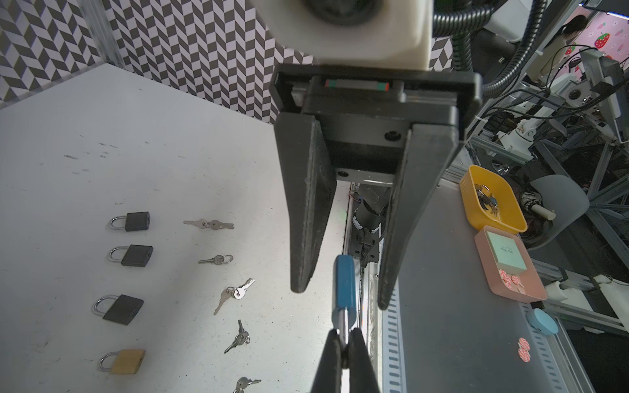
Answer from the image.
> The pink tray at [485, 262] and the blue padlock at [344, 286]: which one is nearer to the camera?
blue padlock
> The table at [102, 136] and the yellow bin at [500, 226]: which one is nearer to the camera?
table
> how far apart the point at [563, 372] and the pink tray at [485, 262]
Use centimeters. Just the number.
25.1
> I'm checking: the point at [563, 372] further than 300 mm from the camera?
Yes
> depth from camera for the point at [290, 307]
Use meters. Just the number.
0.378
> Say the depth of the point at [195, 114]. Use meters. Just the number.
0.570
